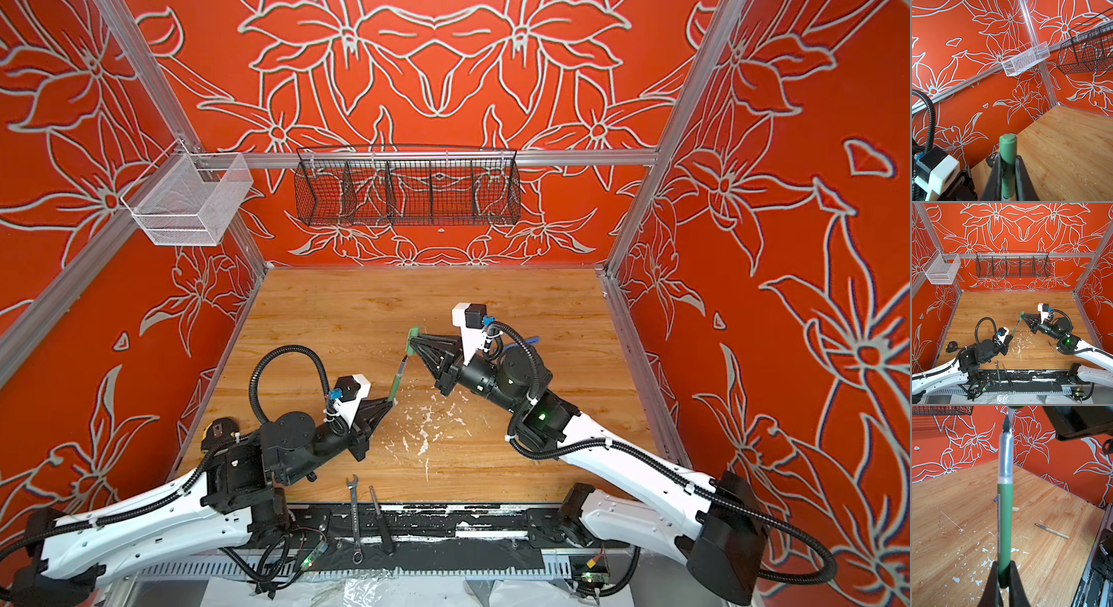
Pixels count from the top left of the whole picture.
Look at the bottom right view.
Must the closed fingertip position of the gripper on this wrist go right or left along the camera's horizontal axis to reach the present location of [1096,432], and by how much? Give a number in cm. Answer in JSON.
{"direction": "right", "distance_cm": 8.2}

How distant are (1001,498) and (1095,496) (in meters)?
0.736

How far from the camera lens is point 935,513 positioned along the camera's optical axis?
0.405 metres

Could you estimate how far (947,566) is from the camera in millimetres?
294

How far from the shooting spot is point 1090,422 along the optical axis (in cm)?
9.2

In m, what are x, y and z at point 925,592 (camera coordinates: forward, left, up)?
(0.251, 0.202, -0.184)

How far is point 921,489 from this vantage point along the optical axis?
48.1 centimetres

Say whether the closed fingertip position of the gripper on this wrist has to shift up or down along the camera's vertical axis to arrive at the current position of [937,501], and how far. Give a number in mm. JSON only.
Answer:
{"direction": "up", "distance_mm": 68}

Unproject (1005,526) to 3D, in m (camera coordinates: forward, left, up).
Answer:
(0.083, 0.006, -0.013)

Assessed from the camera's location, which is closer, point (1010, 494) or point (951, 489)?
point (1010, 494)

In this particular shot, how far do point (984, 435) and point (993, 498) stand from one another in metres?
0.444

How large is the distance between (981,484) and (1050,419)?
0.513 meters

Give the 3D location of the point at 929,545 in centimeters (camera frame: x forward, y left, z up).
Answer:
(32.2, 24.9, -10.9)

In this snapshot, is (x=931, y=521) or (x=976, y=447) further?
(x=976, y=447)

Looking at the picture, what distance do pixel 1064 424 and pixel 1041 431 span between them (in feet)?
2.243

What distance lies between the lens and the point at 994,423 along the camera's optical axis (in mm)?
712

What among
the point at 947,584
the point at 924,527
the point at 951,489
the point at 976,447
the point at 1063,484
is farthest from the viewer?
the point at 1063,484

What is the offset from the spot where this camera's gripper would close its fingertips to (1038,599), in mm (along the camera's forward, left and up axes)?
(189, -69, -160)

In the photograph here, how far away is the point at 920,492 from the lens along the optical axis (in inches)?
18.47

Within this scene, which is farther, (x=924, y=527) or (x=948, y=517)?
(x=948, y=517)

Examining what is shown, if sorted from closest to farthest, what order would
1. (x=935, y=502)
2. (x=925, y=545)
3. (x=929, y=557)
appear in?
(x=929, y=557)
(x=925, y=545)
(x=935, y=502)

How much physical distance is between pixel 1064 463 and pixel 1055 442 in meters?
0.124

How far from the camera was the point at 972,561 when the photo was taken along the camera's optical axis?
12.34 inches

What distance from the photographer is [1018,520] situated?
44.5 centimetres

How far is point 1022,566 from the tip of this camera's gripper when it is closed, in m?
0.261

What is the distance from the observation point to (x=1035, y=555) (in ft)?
1.175

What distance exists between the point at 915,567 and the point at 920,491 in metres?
0.326
